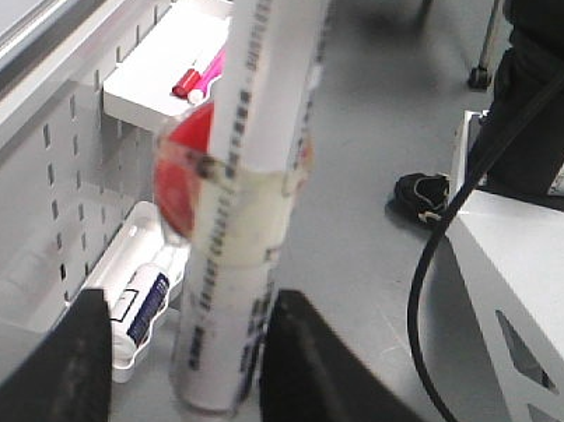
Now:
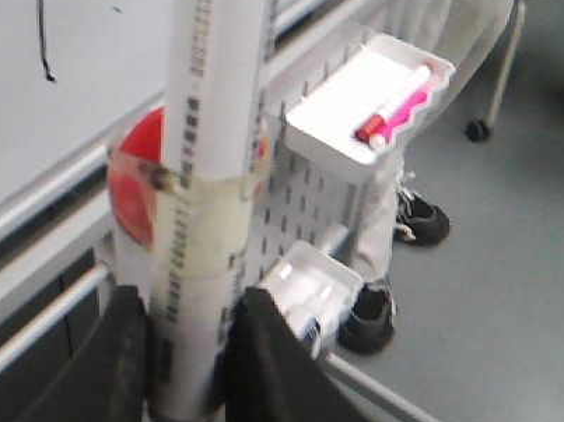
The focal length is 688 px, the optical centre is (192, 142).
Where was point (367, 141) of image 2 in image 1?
[186, 97]
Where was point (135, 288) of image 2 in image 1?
on the gripper
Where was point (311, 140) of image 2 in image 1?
[132, 105]
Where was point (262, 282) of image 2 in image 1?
[108, 250]
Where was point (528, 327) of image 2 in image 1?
[365, 239]
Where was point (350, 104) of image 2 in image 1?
[166, 63]
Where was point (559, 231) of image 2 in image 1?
[383, 147]
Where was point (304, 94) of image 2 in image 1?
[118, 60]
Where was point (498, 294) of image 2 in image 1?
[337, 213]
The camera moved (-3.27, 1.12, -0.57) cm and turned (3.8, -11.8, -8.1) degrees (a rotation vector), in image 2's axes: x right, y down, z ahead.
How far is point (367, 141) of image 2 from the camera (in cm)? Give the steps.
Match in image 1: (186, 97)
Lens distortion: small
Without the rotation = (186, 97) rotated by (-3.8, 11.8, 8.1) degrees = (332, 152)
Disparity in x = 332 - 367 = -35 px
Pixels from centre = 332 - 192 = 140 px
Depth = (focal length · move right - pixels from centre · move ahead) / disparity = (688 · (-3.27) - 140 · (-0.57)) / (-35) = (-2249.76 - (-79.8)) / (-35) = -2169.96 / (-35) = 62.0 cm
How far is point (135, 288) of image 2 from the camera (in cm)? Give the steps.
Match in image 1: it moves with the camera, so can't triangulate
Estimated depth ≈ 11.2 cm
